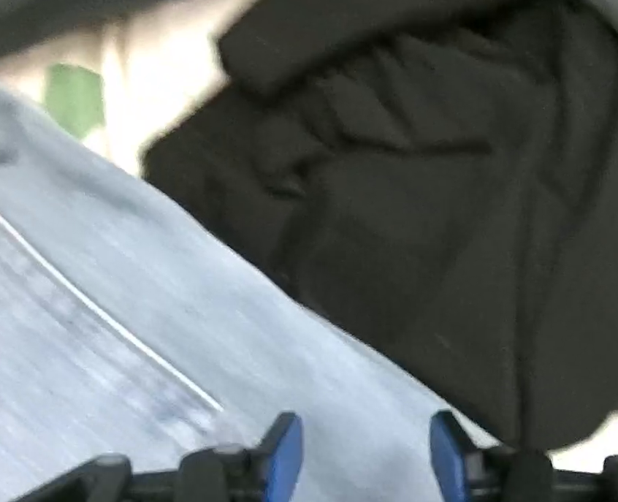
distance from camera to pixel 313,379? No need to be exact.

The estimated depth of pixel 313,379 from the camera is 200 millimetres.

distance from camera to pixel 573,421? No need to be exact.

The estimated depth of pixel 573,421 from the camera is 225 millimetres.

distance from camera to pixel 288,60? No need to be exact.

The estimated depth of pixel 288,60 from the camera is 196 millimetres.

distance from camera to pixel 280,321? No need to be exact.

The estimated depth of pixel 280,321 from the camera is 198 millimetres.

